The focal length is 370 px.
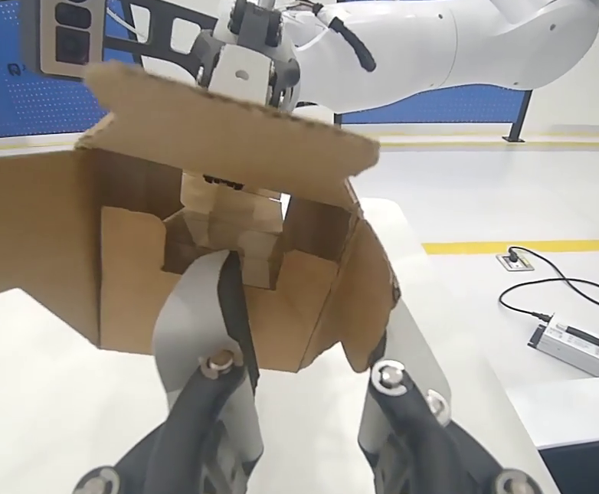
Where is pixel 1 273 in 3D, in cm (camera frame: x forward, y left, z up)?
(9.3, 7.7, -0.7)

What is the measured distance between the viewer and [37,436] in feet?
0.845

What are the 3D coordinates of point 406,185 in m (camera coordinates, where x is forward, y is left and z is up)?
(2.308, -0.662, 0.378)

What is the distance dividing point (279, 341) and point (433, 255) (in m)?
1.616

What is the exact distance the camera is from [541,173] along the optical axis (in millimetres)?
2447

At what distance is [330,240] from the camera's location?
0.120m

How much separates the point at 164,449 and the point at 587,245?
6.988 feet

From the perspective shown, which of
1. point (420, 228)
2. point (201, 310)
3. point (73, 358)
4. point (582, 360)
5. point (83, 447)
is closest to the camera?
point (201, 310)

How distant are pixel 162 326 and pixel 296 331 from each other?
54 millimetres

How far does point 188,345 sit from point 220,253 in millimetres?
34

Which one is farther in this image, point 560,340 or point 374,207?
point 560,340

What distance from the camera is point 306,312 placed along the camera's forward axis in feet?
0.432

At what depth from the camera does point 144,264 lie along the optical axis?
0.116m

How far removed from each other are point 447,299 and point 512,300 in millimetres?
1140

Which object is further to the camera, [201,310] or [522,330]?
[522,330]

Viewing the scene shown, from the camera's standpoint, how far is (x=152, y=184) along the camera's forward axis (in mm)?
114

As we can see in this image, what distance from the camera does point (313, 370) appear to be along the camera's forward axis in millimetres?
319

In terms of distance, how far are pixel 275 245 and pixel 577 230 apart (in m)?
2.191

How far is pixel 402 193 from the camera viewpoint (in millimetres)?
2210

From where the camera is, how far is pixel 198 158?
88 mm

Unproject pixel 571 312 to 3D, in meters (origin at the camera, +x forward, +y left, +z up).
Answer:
(1.277, -1.000, -0.234)

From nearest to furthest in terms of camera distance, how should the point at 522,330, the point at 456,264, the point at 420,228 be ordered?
the point at 522,330, the point at 456,264, the point at 420,228
